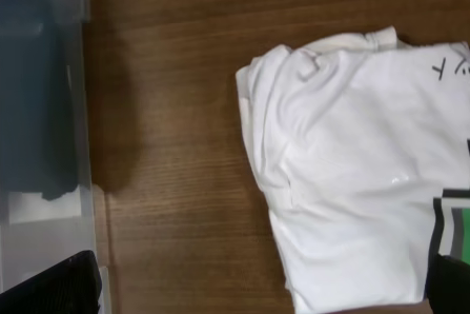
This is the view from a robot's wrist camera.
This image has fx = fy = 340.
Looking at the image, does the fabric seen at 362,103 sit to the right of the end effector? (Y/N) Y
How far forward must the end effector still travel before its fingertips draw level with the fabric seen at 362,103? 14.0 cm in the pointing direction.
